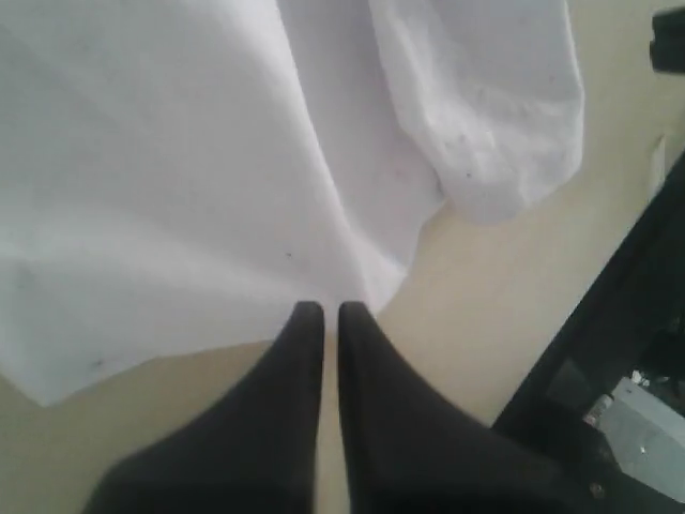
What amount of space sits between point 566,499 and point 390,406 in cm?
2.8

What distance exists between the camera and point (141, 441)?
8.37 inches

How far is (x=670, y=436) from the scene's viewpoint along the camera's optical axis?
1.811 ft

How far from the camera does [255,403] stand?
7.5 cm

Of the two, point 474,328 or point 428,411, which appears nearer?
point 428,411

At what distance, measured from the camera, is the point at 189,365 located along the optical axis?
21.6 cm

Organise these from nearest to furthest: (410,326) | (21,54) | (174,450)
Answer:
(174,450) → (21,54) → (410,326)

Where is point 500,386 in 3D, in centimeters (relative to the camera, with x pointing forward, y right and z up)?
(35.0, 10.6, -10.1)

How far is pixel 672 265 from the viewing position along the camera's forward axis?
0.458 metres

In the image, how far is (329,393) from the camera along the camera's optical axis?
0.265 m

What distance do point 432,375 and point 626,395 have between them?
38.7 centimetres

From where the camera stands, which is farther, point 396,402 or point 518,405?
point 518,405

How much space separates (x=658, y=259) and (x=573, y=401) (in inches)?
6.35

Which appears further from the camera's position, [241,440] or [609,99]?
[609,99]

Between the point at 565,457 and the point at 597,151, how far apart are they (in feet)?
0.741

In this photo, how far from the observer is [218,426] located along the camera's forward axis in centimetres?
6.8

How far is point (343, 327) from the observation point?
0.333ft

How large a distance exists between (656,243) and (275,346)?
17.18 inches

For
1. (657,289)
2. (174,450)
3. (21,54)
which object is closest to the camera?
(174,450)

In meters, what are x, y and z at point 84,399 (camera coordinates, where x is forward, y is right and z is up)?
(0.196, -0.095, -0.061)

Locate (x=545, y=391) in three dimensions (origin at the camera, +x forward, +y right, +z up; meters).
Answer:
(0.393, 0.152, -0.117)

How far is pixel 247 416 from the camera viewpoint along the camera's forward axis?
0.234 feet
